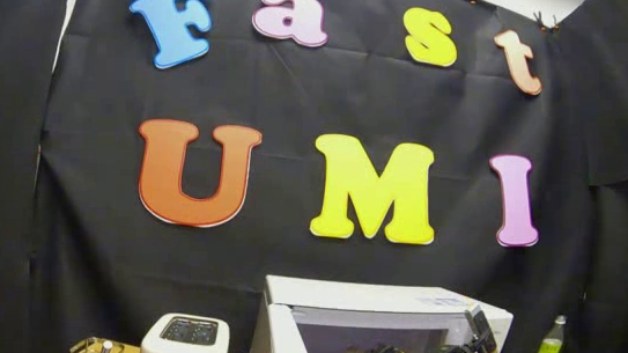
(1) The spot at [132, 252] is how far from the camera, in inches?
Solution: about 30.9 inches
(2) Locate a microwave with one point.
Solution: [384, 322]
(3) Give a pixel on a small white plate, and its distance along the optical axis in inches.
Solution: I'd need a view that shows the small white plate, and this one doesn't.
